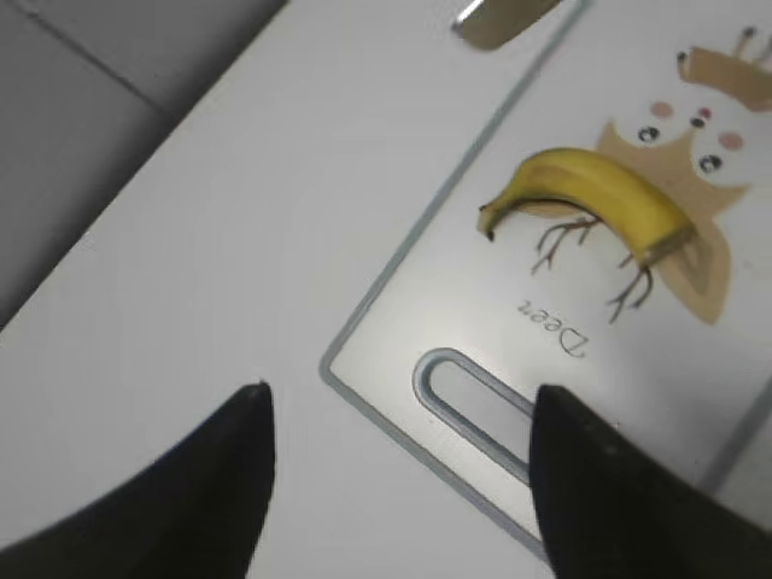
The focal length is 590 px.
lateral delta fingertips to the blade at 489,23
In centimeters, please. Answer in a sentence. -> The TCP must translate sideways to align with the blade at 489,23, by 6.5 centimeters to the right.
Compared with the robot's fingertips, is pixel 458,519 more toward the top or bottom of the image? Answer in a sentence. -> Pixel 458,519 is nearer the bottom of the image than the robot's fingertips.
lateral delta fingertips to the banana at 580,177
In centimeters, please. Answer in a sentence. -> The TCP must translate sideways to align with the banana at 580,177, by 10.4 centimeters to the right.
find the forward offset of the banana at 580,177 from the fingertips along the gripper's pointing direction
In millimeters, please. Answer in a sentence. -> Only counting the approach direction, the banana at 580,177 is forward of the fingertip plane by 233 millimeters.
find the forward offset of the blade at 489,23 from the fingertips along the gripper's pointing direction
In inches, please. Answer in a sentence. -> Projected onto the approach axis, the distance from the fingertips to the blade at 489,23 comes to 14.0 inches.
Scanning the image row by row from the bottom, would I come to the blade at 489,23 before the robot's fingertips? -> No.
